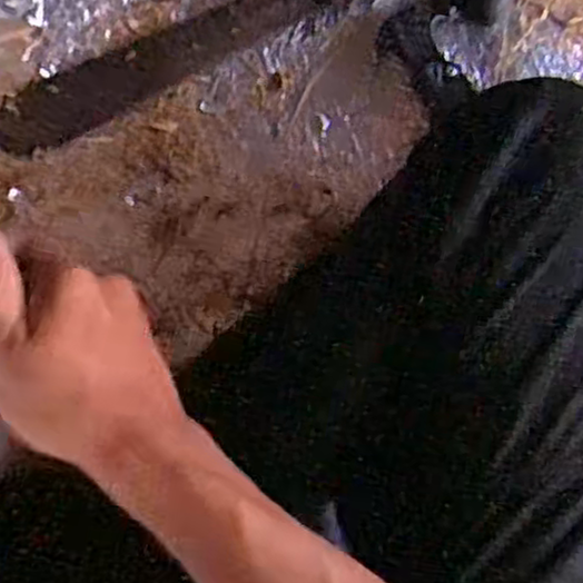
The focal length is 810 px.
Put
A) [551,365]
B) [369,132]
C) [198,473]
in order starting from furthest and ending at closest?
1. [369,132]
2. [551,365]
3. [198,473]

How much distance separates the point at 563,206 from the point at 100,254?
31.4 cm

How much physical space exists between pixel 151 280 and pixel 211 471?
0.229 meters

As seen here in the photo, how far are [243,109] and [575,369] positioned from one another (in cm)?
29.0

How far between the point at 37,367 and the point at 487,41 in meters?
0.375

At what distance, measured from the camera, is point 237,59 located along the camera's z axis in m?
0.567

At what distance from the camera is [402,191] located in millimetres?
493

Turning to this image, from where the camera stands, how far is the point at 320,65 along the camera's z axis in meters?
0.565

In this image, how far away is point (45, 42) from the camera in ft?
1.851

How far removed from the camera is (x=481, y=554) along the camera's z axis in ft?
1.398

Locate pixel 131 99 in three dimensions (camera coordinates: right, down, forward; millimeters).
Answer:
(-108, -132, 570)

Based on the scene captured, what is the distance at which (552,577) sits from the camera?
0.423 m

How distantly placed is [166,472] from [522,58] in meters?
0.380

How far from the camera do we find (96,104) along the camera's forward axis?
0.570 meters

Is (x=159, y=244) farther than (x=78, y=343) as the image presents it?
Yes

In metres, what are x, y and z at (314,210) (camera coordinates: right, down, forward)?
(0.016, -0.056, 0.565)

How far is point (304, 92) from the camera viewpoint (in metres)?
0.565

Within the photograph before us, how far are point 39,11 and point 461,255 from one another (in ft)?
1.077

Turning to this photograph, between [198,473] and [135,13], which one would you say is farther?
[135,13]

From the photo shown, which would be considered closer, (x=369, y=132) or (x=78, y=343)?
(x=78, y=343)

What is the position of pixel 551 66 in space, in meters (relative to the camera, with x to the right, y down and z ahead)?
(0.185, -0.161, 0.560)

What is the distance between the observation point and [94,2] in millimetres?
564

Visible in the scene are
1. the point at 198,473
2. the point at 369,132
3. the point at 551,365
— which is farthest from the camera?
the point at 369,132
